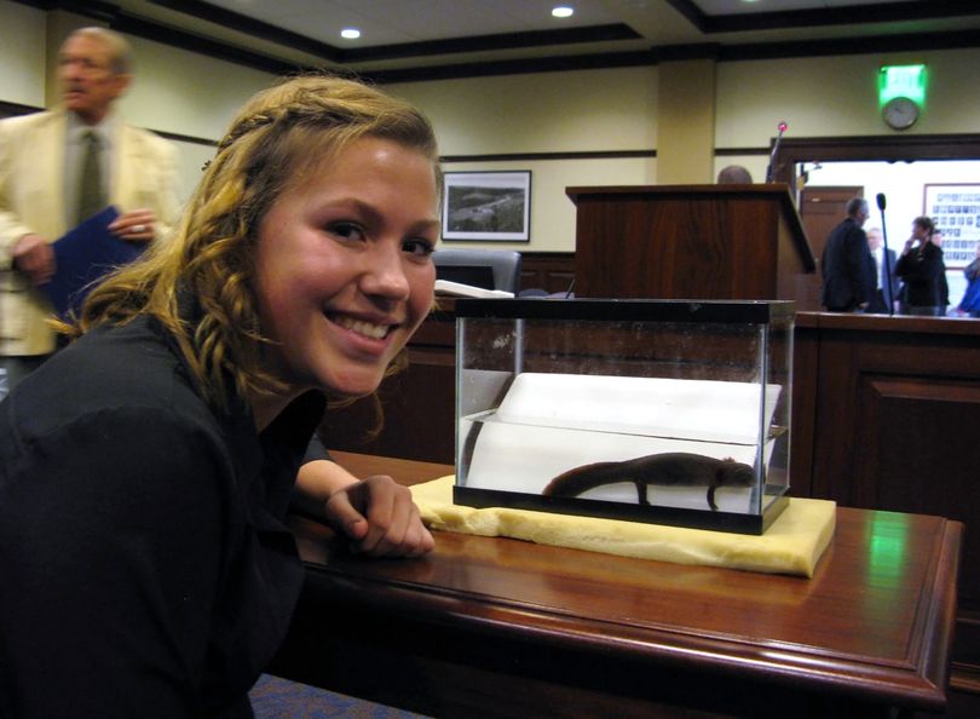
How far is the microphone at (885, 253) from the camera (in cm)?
313.5
